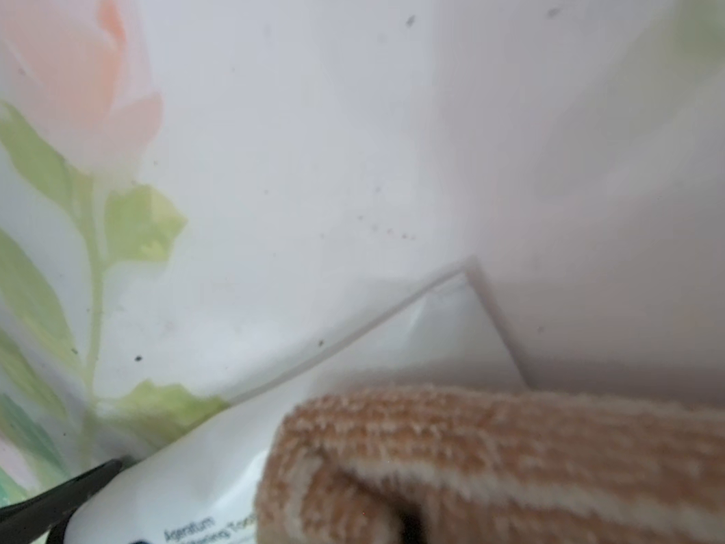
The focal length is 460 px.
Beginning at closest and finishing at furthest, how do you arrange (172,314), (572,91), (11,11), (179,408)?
1. (572,91)
2. (11,11)
3. (172,314)
4. (179,408)

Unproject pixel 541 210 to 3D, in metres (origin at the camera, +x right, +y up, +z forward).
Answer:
(0.027, 0.009, 0.068)

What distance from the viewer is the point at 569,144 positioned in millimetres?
62

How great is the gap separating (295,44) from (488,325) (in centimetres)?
5.4

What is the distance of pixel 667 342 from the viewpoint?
2.76 inches

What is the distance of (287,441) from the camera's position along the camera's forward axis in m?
0.092

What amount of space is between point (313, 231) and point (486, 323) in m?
0.035

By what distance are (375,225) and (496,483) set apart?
0.144 feet

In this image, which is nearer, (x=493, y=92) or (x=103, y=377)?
(x=493, y=92)

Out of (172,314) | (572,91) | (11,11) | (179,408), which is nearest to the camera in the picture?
(572,91)

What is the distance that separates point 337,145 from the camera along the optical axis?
0.251 feet

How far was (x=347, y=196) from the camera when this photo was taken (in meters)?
0.081

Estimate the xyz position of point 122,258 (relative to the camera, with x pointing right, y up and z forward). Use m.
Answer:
(-0.059, 0.003, 0.115)

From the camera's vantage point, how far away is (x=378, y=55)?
0.067m

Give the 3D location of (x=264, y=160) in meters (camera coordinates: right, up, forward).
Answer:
(-0.018, 0.019, 0.084)

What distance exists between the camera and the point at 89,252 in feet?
0.392

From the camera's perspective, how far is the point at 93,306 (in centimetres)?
13.1

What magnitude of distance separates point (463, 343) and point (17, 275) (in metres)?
0.133

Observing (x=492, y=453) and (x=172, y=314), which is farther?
(x=172, y=314)

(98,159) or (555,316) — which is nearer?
(555,316)

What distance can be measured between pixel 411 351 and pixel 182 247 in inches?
2.18

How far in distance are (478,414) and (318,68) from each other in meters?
0.059

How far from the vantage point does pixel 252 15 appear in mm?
71
